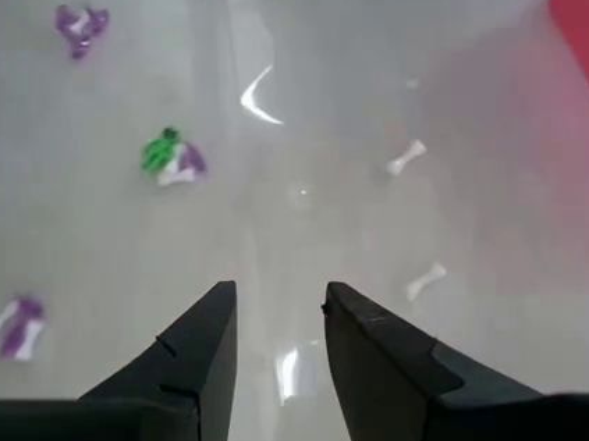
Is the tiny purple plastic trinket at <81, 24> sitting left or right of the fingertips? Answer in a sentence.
To grasp the tiny purple plastic trinket at <81, 24>, the jaws have to slide left.
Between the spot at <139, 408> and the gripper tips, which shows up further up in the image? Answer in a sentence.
In the image, the gripper tips appear further up.
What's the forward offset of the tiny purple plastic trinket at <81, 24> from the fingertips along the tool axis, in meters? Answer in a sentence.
Along the tool axis, the tiny purple plastic trinket at <81, 24> sits beyond the tool tip by 0.304 meters.
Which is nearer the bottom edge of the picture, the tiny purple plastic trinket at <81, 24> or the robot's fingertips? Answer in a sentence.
The robot's fingertips are closer to the bottom edge than the tiny purple plastic trinket at <81, 24>.
